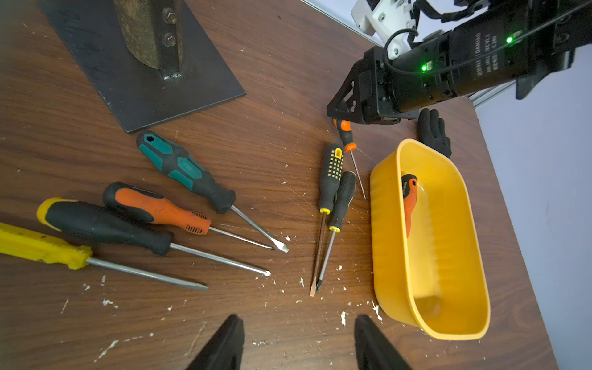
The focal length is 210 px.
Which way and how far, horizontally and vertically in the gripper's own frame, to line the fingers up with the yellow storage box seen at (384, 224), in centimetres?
Right by 11.9 cm, down by 6.8 cm.

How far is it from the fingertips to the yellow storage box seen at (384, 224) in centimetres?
~22.2 cm.

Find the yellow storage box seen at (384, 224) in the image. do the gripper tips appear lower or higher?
Lower.

